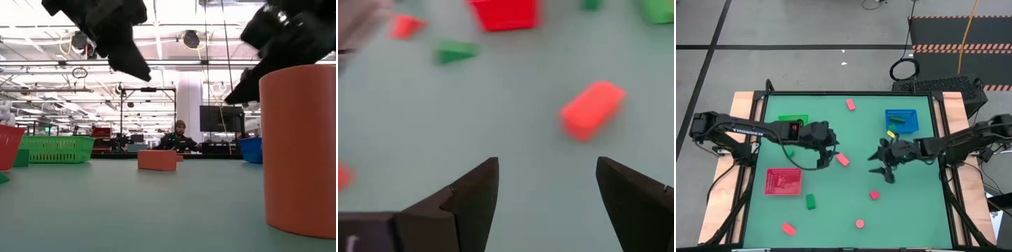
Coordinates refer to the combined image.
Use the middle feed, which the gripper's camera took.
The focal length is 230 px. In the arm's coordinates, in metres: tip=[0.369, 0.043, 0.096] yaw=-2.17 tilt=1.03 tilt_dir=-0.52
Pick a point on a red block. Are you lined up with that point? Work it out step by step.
Red block: at (591, 110)
Where the gripper would land if it went straight down: (555, 223)
Error right in the picture ~ 0.043 m
Error up in the picture ~ 0.095 m
Picture right, in the arm's axes = (cos(yaw), sin(yaw)) = (cos(-2.17), sin(-2.17)) = (-0.564, -0.826)
Picture up, in the arm's axes = (-sin(yaw), cos(yaw)) = (0.826, -0.564)
Move = error right * picture right + error up * picture up = 0.043 * (-0.564, -0.826) + 0.095 * (0.826, -0.564) = (0.054, -0.089) m
Goal = tip + move = (0.369, 0.043) + (0.054, -0.089) = (0.423, -0.046) m
Distance to move = sqrt(0.054**2 + (-0.089)**2) = 0.104 m
Lined up (within 0.02 m)? 0.104 >= 0.02, so no
